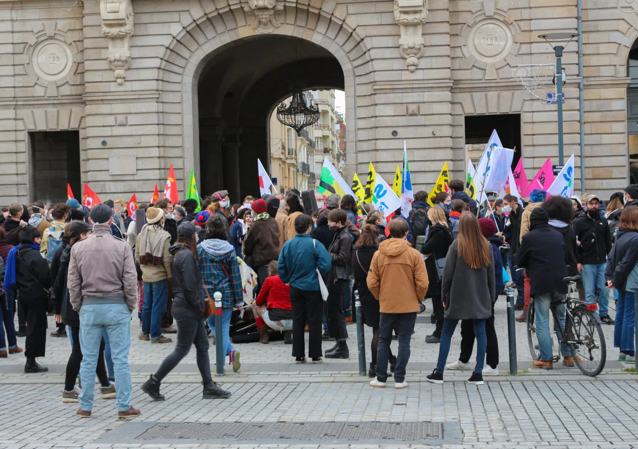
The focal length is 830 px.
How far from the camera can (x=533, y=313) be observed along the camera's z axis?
10.7 metres

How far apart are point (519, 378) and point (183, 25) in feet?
61.5

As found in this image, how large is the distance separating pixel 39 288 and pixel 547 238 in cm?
649

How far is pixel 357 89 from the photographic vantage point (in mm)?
25328

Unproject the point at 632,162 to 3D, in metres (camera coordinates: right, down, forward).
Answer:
(11.12, -2.21, 29.56)

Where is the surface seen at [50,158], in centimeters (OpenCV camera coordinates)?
(-971, -237, 3014)

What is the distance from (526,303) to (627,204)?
2.51 m

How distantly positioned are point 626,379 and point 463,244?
2.43 m

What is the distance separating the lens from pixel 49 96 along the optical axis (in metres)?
26.4

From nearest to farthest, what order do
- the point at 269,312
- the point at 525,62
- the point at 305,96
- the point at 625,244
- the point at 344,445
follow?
1. the point at 344,445
2. the point at 625,244
3. the point at 269,312
4. the point at 525,62
5. the point at 305,96

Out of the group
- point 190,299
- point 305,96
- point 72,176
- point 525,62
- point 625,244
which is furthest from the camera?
point 305,96

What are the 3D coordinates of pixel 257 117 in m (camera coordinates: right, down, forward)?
(-2.81, -4.87, 37.94)

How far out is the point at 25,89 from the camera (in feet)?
86.4

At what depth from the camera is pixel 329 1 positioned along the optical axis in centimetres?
2488

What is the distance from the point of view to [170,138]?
25625 millimetres

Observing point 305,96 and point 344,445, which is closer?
point 344,445

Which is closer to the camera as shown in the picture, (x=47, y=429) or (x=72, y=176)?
(x=47, y=429)

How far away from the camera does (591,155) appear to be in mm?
25125

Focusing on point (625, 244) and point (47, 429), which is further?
point (625, 244)

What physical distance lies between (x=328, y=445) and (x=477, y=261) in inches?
121

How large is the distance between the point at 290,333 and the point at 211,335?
1.28 metres

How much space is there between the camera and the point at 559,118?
68.2 ft

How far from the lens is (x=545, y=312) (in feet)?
32.3
